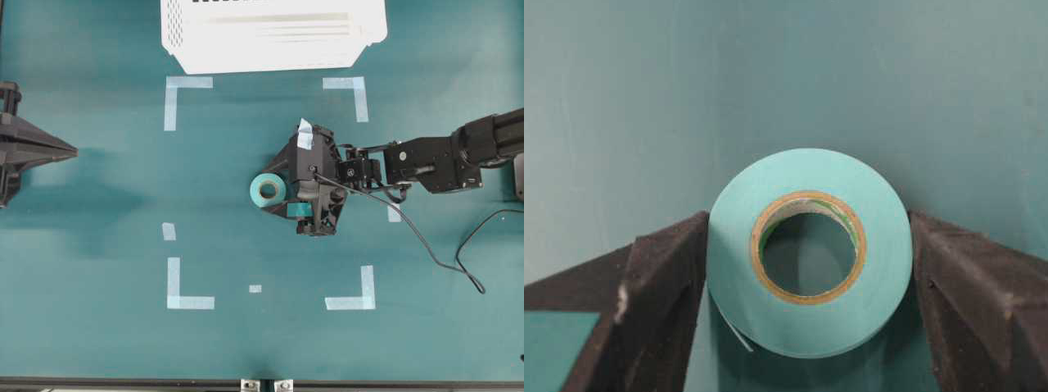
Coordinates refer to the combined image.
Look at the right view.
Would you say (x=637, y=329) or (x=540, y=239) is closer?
(x=637, y=329)

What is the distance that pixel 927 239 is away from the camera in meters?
0.14

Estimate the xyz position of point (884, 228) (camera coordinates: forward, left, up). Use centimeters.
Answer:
(15.0, -2.3, -0.8)

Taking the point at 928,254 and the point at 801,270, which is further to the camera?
the point at 801,270

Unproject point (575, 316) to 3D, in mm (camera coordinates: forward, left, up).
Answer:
(89, 29, -17)

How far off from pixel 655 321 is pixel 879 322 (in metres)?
0.06

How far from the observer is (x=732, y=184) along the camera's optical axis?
6.12 inches

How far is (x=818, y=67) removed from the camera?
190 millimetres

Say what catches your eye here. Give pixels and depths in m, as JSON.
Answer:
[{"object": "tape", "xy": [809, 259], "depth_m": 0.173}]

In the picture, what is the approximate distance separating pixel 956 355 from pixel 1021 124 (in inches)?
3.25

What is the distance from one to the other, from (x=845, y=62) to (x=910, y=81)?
20 mm

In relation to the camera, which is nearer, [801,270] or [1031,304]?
[1031,304]

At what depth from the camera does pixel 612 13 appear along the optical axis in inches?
7.99

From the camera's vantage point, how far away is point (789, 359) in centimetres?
16.5

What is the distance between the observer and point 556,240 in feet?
0.60

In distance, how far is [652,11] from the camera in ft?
0.66

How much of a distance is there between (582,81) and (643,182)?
3.9cm

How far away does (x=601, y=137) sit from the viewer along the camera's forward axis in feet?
0.62
